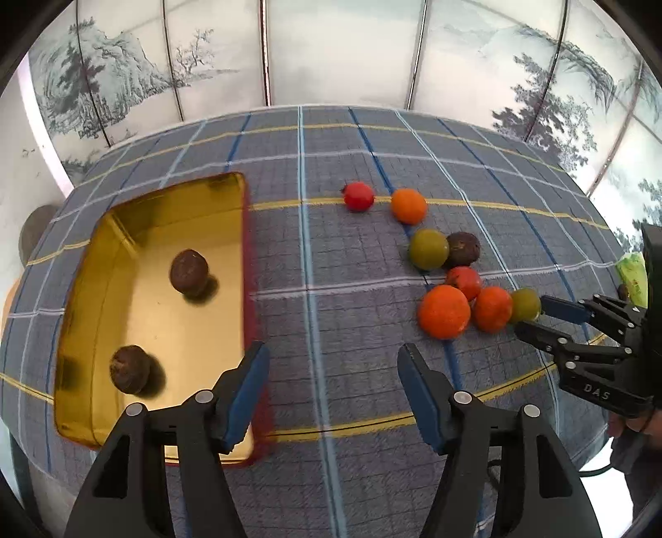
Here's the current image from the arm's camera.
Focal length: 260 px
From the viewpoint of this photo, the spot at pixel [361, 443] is 0.141 metres away.
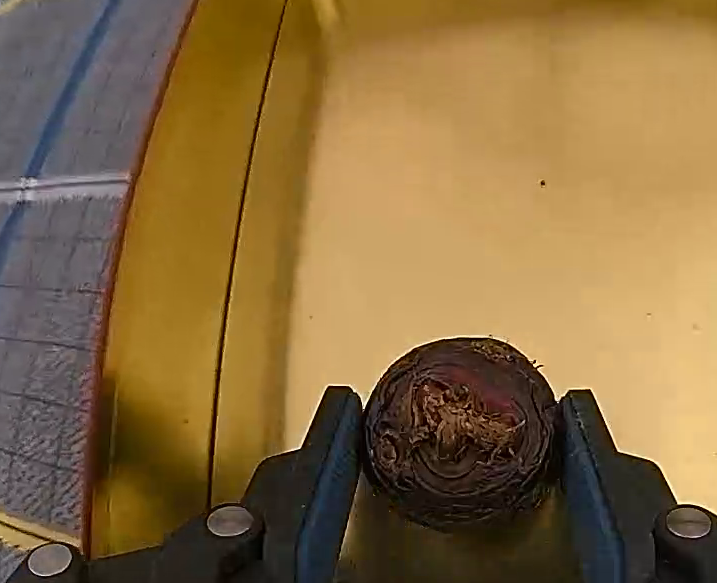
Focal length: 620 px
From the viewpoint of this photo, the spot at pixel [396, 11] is 0.184 metres away.
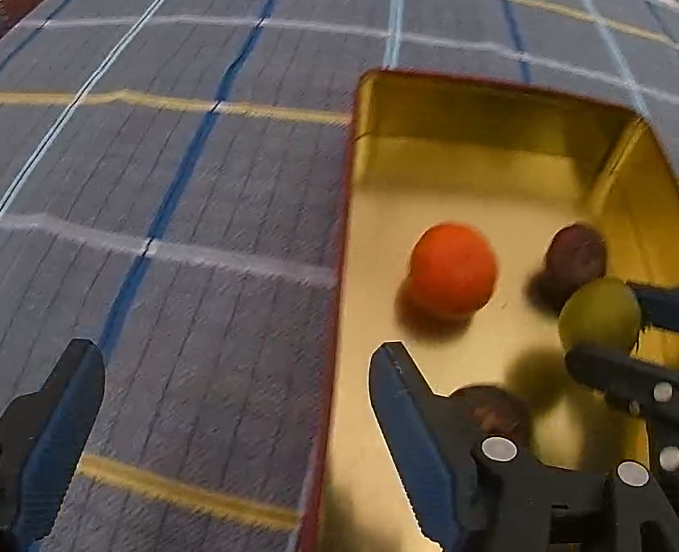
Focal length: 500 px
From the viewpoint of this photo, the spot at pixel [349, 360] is 0.211 metres away.
